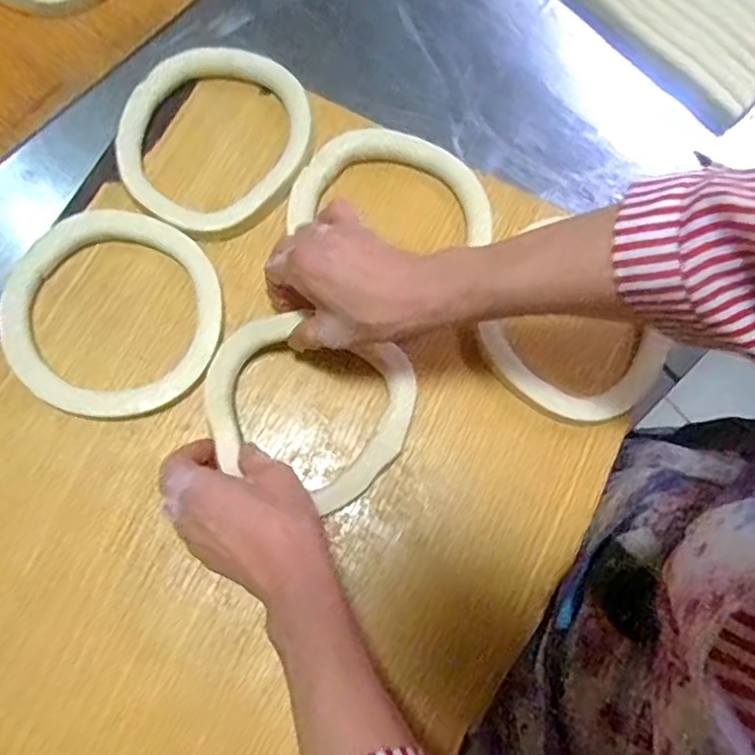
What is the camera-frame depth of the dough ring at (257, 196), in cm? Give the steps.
Edge pixels: (115, 141), (310, 141)
Physical size across the line of sight ≈ 15.3 cm
Apparent size = 310 - 115 = 195 px
Focal length ≈ 670 px
Distance from the camera = focal length * physical size / apparent size = 670 * 15.3 / 195 = 52.6 cm
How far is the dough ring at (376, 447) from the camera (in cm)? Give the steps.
Edge pixels: (210, 363), (402, 449)
Physical size across the line of sight ≈ 15.0 cm
Apparent size = sqrt((402 - 210)^2 + (449 - 363)^2) = 210 px
Distance from the camera = focal length * physical size / apparent size = 670 * 15.0 / 210 = 47.9 cm
